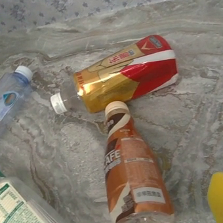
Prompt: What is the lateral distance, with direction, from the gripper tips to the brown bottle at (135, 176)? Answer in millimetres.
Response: right 52 millimetres

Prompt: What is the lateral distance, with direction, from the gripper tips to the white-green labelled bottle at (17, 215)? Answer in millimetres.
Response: left 63 millimetres

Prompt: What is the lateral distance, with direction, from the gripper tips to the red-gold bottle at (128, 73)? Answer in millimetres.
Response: right 64 millimetres

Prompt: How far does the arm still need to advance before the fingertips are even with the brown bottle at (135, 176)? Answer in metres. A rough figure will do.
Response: 0.12 metres

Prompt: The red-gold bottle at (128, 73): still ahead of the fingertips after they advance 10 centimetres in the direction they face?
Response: yes

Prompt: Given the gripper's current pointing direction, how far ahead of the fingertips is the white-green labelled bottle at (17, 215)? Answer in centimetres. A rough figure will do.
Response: 11 centimetres

